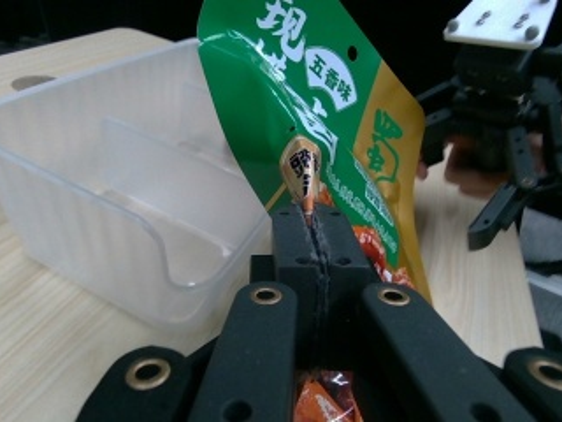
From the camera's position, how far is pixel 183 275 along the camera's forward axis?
0.821ft

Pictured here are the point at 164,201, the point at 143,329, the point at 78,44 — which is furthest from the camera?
the point at 78,44

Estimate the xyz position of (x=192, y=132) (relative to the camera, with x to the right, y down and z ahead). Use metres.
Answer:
(-0.085, -0.075, 0.363)

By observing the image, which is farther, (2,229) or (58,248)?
(2,229)

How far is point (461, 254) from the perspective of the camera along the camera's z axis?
335 mm

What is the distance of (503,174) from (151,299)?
262 mm

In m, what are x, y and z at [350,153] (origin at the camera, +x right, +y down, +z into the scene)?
(0.027, -0.022, 0.149)

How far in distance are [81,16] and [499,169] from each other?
1.75m

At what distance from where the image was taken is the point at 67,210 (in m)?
0.18

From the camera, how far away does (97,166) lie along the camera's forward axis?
0.909 ft

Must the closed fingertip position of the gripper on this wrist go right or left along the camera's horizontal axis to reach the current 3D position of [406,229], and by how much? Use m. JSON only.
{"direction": "right", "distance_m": 0.053}

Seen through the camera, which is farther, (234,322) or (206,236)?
(206,236)

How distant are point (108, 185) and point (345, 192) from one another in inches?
8.51

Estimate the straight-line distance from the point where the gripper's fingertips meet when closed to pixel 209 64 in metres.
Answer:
0.07

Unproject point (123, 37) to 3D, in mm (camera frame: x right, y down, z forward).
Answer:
(-240, -264, 573)

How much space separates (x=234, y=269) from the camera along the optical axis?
0.23 meters

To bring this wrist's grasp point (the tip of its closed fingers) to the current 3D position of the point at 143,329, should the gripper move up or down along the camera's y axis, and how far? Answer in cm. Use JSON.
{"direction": "down", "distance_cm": 6.0}

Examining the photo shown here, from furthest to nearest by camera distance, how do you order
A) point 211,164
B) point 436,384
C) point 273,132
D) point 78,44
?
point 78,44 → point 211,164 → point 273,132 → point 436,384

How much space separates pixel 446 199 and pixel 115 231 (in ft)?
1.11

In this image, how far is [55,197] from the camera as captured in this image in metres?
0.18

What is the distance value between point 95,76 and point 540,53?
281 millimetres

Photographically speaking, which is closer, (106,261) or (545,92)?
(106,261)

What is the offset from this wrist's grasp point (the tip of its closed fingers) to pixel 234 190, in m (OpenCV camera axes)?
(-0.038, -0.021, 0.136)

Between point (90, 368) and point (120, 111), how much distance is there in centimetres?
17.7

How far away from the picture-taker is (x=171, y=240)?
0.889 ft

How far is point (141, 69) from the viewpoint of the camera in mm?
281

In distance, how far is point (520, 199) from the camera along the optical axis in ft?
0.75
